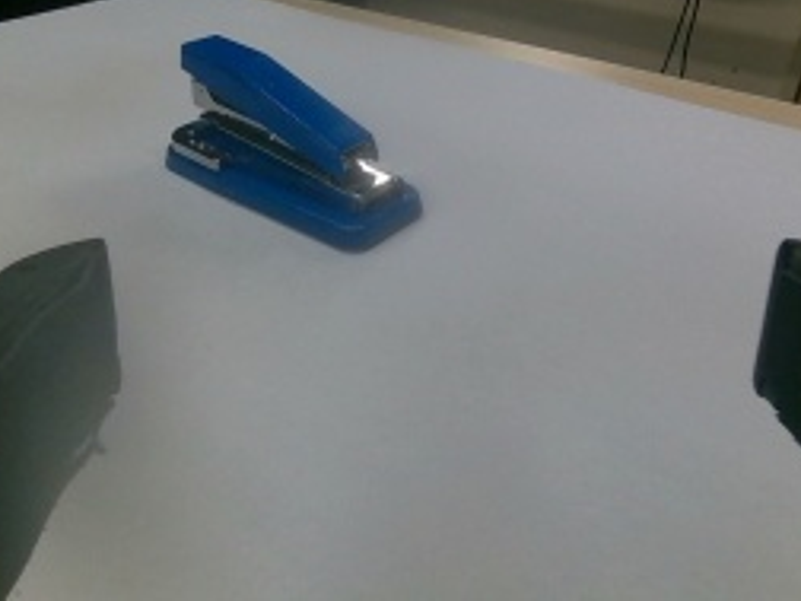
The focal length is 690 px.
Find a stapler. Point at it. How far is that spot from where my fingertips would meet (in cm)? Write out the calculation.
Where the fingertips would meet: at (425, 259), depth ≈ 11.2 cm
Stapler: at (274, 151), depth ≈ 31.2 cm
Forward = object depth − fingertip depth = 31.2 − 11.2 = 20.0 cm
Right of the fingertips ≈ -5.2 cm
Down from the fingertips ≈ -3.7 cm
Total distance = √(forward² + right² + down²) = √(20.0² + (-5.2)² + (-3.7)²) = 21.0 cm
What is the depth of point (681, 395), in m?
0.213
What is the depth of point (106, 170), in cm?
34.9
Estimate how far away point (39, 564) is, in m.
0.168
